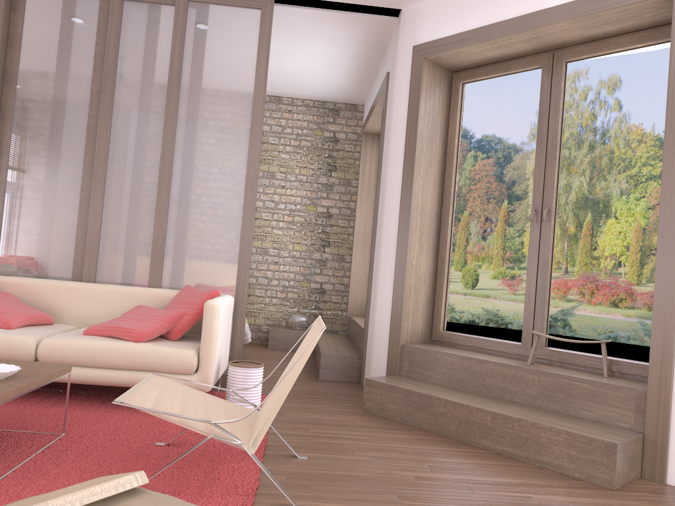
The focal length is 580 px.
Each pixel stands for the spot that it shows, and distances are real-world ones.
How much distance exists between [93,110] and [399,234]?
8.89ft

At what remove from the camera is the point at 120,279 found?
15.6ft

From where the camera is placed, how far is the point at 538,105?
4.33 metres

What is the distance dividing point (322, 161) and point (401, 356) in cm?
377

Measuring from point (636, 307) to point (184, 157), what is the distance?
351cm

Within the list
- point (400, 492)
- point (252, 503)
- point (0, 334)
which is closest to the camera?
point (252, 503)

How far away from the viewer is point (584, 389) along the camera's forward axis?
11.7ft

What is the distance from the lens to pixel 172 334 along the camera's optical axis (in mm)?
3964

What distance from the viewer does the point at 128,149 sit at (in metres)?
4.79

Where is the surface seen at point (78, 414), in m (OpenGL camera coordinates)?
(-1.55, -0.96, -3.50)

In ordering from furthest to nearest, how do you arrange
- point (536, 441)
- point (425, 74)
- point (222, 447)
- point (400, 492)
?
1. point (425, 74)
2. point (536, 441)
3. point (222, 447)
4. point (400, 492)

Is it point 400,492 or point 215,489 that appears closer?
point 215,489

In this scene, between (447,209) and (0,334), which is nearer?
(0,334)

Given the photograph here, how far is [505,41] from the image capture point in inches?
166

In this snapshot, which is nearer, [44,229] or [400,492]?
[400,492]

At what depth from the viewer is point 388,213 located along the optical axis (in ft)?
15.8

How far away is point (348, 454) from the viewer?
3.22 meters

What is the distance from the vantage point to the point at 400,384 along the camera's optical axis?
4.17 metres

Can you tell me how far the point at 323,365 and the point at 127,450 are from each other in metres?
2.62

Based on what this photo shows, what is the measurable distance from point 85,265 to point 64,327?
0.67 meters

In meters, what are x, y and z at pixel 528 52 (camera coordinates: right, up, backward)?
(1.43, 1.50, -4.37)

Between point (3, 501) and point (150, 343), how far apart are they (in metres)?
1.56

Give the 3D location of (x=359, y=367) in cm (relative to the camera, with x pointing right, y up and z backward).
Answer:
(20, -106, -540)
